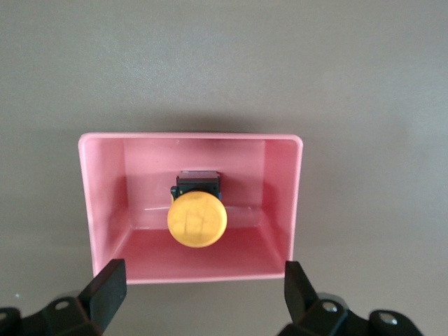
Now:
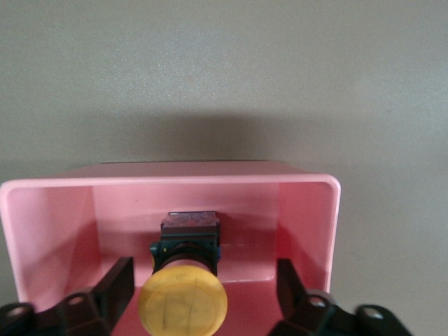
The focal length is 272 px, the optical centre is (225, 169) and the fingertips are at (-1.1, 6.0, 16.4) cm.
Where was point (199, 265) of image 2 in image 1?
[208, 193]
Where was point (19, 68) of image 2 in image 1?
[72, 57]
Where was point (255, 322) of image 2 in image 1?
[246, 251]
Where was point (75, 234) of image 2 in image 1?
[114, 182]
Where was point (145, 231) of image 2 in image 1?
[163, 185]
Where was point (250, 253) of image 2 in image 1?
[242, 207]
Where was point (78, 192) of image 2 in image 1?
[116, 152]
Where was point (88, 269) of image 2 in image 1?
[121, 210]
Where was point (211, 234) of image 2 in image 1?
[214, 182]
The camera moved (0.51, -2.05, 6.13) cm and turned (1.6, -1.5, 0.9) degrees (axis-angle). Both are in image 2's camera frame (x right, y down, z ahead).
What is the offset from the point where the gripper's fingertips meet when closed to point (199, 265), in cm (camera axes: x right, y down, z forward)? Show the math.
Match in image 1: (208, 193)
Lens distortion: small
Without the rotation = (208, 193) rotated by (-1.6, 1.5, -0.9) degrees = (216, 201)
Parallax in y = 201 - 265 = -64 px
Pixels from centre = 201 - 169 = 32 px
Depth = (focal length * move down - pixels from centre * move ahead) / parallax = (272 * (-2.05) - 32 * 6.13) / (-64) = (-557.6 - 196.16) / (-64) = -753.76 / (-64) = 11.8 cm
Right of the camera = (x - centre x) * depth / focal length = (199 - 225) * 11.8 / 272 = -1.1 cm
Down from the camera = (y - centre y) * depth / focal length = (265 - 169) * 11.8 / 272 = 4.2 cm
From the fingertips = (right, down, depth) - fingertips = (-1.1, 4.2, 11.8) - (-1.1, 6.0, 16.4) = (0.0, -1.8, -4.6) cm
Is that point where the fingertips would close? no
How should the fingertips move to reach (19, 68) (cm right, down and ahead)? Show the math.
Match in image 1: (72, 57)
Lens distortion: small
Without the rotation = (72, 57) rotated by (-1.6, 1.5, -0.9) degrees = (81, 70)
Parallax in x = 81 - 19 = 62 px
Pixels from centre = 81 - 225 = -144 px
Depth = (focal length * move right - pixels from centre * move ahead) / parallax = (272 * 0.51 - (-144) * 6.13) / 62 = (138.72 - (-882.72)) / 62 = 1021.44 / 62 = 16.5 cm
Right of the camera: about -12.7 cm
Down from the camera: about -6.2 cm
From the fingertips = (right, down, depth) - fingertips = (-12.7, -6.2, 16.5) - (-1.1, 6.0, 16.4) = (-11.6, -12.2, 0.1) cm
Is that point where the fingertips would close? no
